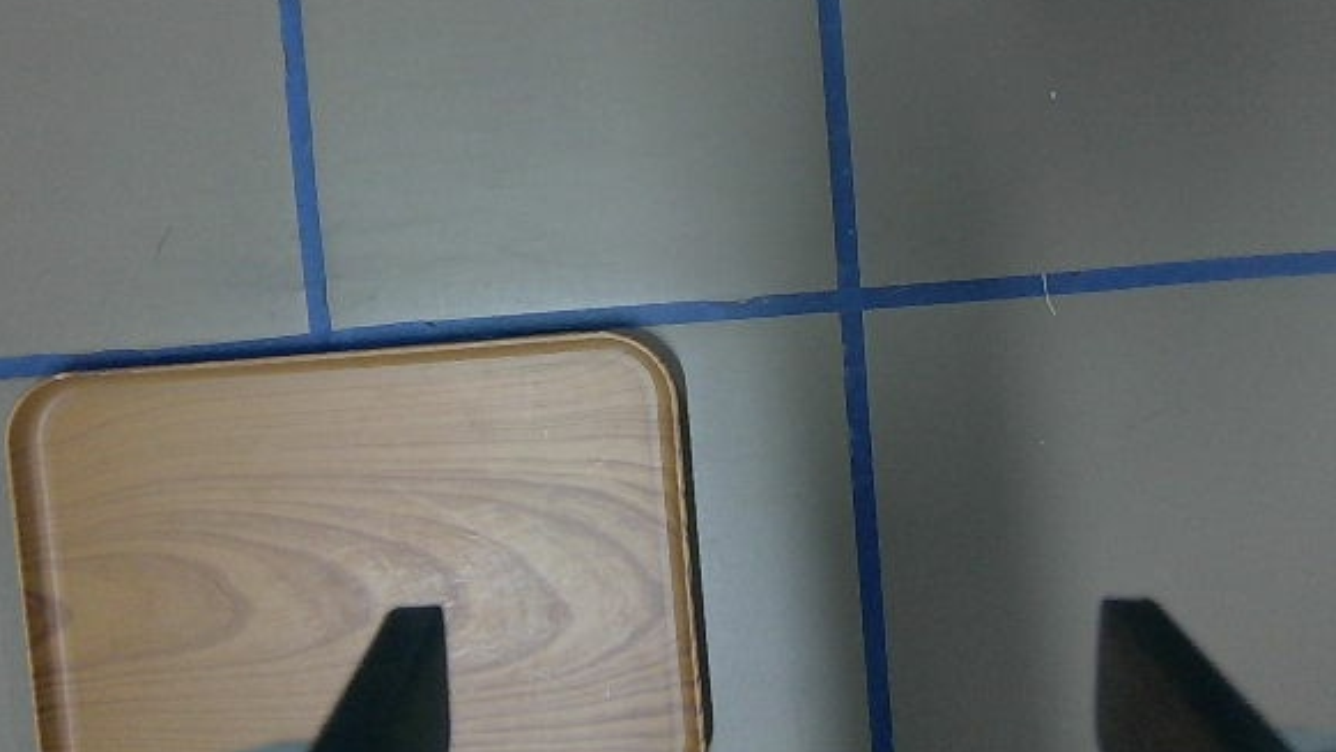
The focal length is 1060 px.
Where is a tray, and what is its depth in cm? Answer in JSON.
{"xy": [283, 564], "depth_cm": 49.4}
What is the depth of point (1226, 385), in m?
0.477
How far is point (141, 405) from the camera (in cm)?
49.5
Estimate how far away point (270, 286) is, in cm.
49.3
